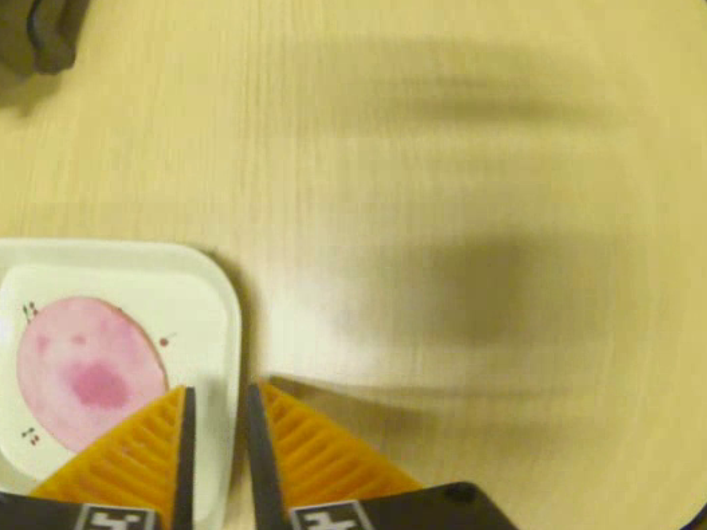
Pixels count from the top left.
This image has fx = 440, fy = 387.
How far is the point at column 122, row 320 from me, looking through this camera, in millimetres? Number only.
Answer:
155
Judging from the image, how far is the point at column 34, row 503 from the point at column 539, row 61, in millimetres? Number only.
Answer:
247
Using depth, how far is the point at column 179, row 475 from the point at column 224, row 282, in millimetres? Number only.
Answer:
78
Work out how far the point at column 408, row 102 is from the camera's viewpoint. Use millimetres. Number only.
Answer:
168
